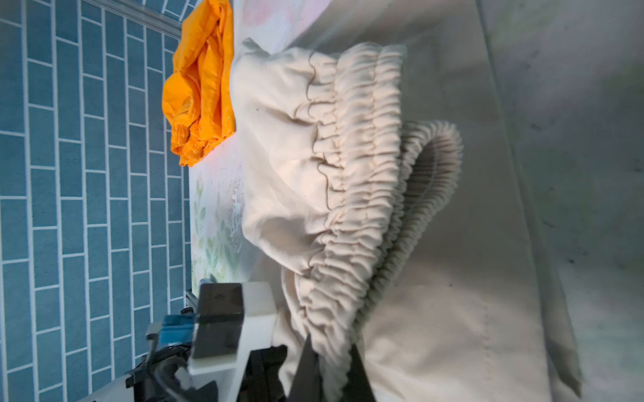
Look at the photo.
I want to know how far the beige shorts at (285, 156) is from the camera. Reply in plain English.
In this image, the depth of the beige shorts at (285, 156) is roughly 12.4 cm.
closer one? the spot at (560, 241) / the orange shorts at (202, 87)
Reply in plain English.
Comparing how far the spot at (560, 241) and the orange shorts at (202, 87) are from the camera, the nearer is the spot at (560, 241).
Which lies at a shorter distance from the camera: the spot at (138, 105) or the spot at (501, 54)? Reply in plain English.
Of the spot at (501, 54) and the spot at (138, 105), the one nearer the lens is the spot at (501, 54).
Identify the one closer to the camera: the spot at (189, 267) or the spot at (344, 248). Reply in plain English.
Between the spot at (189, 267) and the spot at (344, 248), the one closer to the camera is the spot at (344, 248).
